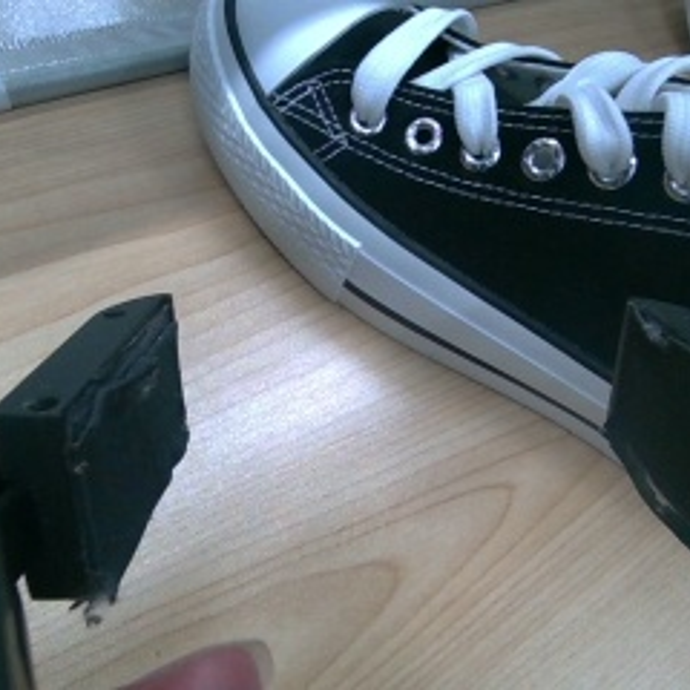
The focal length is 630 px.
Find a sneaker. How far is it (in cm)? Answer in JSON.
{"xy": [493, 188], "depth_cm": 15.3}
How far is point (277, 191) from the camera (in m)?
0.171
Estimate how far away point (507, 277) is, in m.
0.157
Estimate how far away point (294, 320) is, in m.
0.180
